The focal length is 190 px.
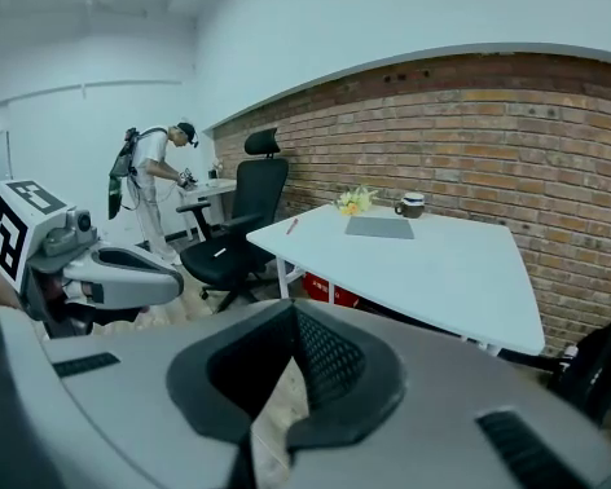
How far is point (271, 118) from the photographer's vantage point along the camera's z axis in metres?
1.371

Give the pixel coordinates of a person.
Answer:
[152,184]

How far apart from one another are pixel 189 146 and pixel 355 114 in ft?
7.388

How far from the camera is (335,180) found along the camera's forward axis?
1175 mm

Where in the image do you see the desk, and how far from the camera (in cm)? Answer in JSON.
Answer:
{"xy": [456, 268], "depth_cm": 42.0}

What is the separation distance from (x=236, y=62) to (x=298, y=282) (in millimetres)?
2012

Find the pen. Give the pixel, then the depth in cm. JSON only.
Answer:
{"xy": [293, 224], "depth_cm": 75.4}

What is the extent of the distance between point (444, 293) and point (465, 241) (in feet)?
0.948

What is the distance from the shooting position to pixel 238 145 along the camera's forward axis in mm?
1842

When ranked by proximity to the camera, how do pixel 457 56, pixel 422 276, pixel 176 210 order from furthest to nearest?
pixel 176 210
pixel 457 56
pixel 422 276

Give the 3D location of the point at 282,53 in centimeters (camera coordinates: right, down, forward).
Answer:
(-13.9, -121.6, 89.2)

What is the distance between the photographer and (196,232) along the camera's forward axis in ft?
8.224

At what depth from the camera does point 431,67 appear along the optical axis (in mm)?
565

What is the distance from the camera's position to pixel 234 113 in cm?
146.6

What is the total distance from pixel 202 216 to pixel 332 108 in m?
1.132

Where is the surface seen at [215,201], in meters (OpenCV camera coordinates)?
(-1.225, -0.560, 2.461)

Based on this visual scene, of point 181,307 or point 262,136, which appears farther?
point 181,307

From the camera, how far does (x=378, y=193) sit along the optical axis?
3.323 ft

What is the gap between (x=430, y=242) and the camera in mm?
547
